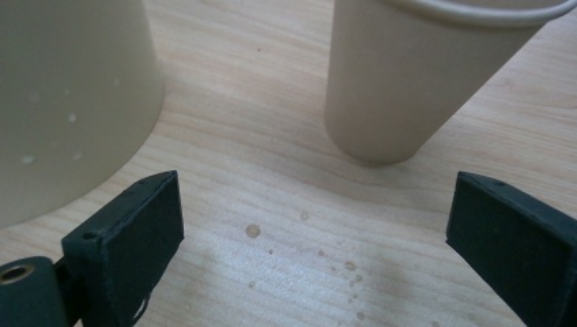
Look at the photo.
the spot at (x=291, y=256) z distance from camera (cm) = 12
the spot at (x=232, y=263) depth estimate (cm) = 12
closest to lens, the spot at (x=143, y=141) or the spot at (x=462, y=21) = spot at (x=462, y=21)
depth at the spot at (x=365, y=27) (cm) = 9
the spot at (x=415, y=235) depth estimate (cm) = 13
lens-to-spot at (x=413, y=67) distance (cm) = 9
